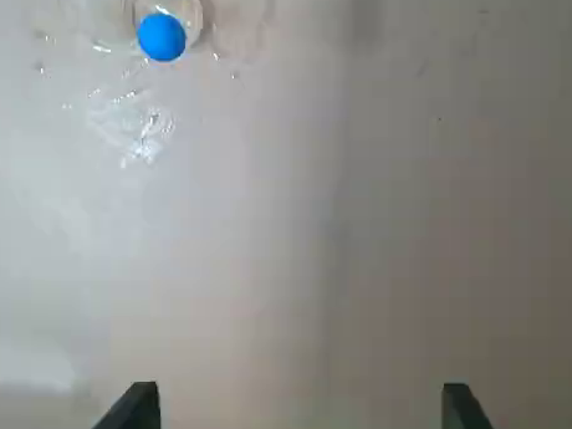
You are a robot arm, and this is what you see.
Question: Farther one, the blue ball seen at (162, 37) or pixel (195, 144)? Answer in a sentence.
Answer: Depth comparison of the blue ball seen at (162, 37) and pixel (195, 144): the farther is pixel (195, 144).

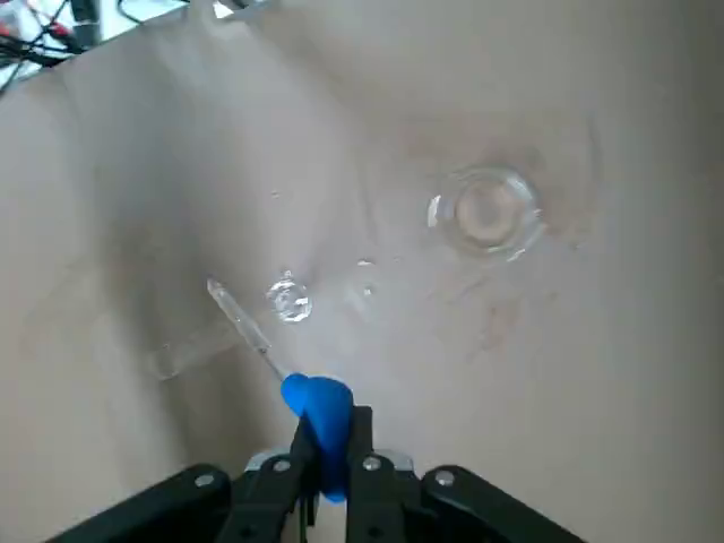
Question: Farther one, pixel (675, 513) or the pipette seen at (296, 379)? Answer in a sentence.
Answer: Depth comparison of pixel (675, 513) and the pipette seen at (296, 379): the farther is pixel (675, 513).

